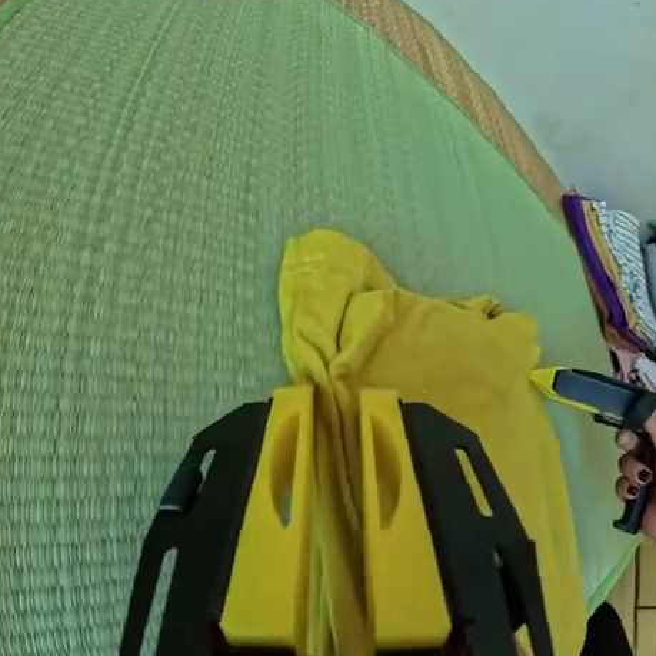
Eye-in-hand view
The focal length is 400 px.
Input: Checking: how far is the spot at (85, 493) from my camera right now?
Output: About 5.2 inches.
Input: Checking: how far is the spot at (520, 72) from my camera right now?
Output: About 33.5 inches.
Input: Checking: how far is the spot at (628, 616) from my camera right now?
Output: About 48.1 inches.
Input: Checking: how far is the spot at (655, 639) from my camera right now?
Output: About 43.4 inches.
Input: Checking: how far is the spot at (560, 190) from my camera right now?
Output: About 42.9 inches.
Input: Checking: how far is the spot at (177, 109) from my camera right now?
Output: About 9.2 inches.
